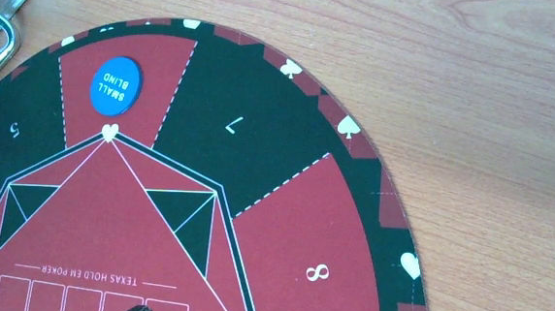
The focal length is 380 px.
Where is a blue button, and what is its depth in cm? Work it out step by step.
Position in the image: (116, 82)
Opposite edges: (102, 114), (129, 58)
Size in pixels = √((129 - 102)² + (114 - 58)²) = 62 px
Real size ≈ 4.9 cm
Depth = focal length × real size / size in pixels = 380 × 4.9 / 62 = 30.0 cm
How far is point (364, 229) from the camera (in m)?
0.224
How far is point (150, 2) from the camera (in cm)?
31.0
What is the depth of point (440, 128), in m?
0.221
